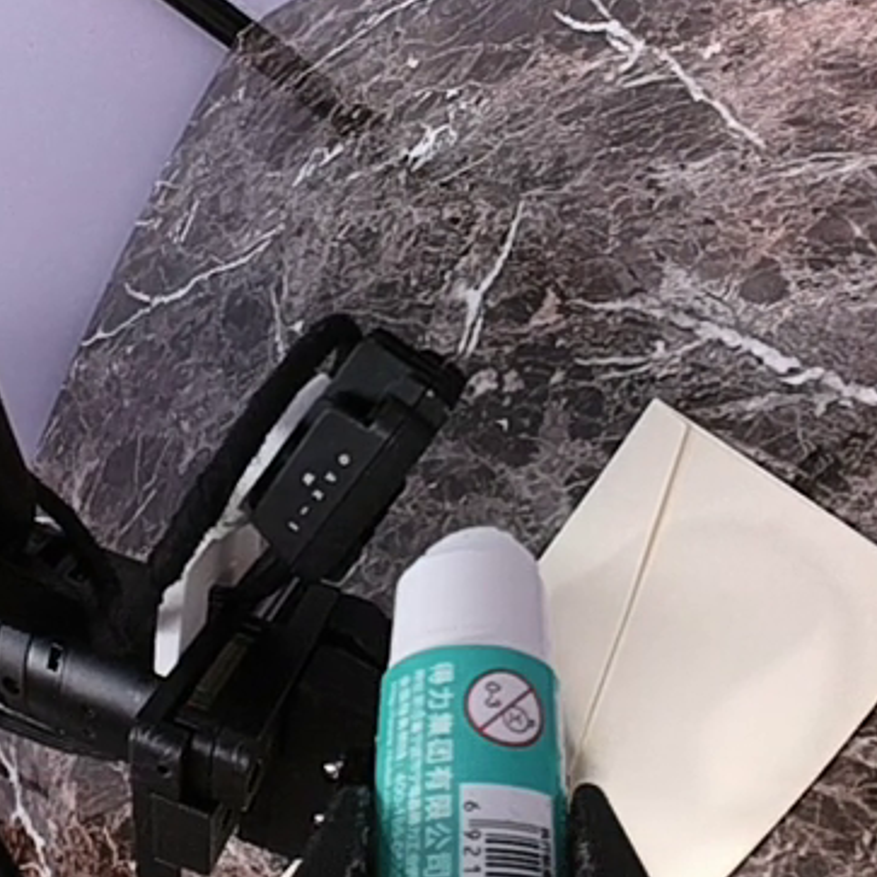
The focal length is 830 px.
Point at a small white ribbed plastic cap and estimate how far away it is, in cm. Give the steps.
Pixel: (474, 590)
Opposite edges: (397, 595), (544, 595)
Size in the image = 544 - 397 = 147 px
Physical size ~ 2.0 cm
Depth = focal length * physical size / size in the image = 830 * 2.0 / 147 = 11.3 cm
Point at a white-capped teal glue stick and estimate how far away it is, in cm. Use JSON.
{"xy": [469, 747], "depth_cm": 8.7}
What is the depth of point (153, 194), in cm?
69.0
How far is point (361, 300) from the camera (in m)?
0.383
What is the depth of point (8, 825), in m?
0.425
